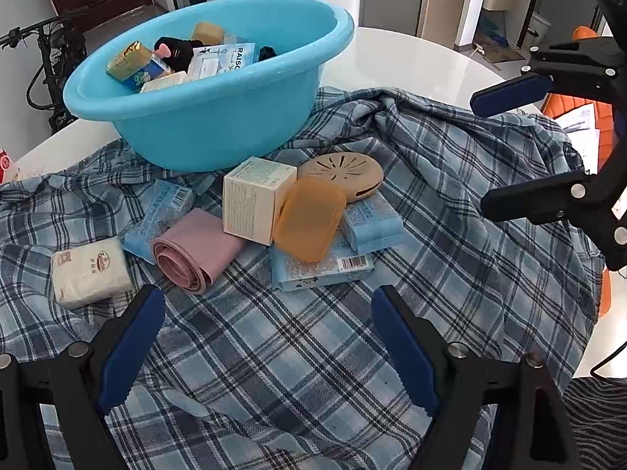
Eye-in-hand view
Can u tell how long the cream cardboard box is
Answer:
3 inches.
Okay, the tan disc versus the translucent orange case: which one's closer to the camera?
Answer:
The translucent orange case.
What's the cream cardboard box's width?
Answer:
2 inches.
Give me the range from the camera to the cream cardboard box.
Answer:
9 inches.
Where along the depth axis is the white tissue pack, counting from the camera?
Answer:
9 inches.
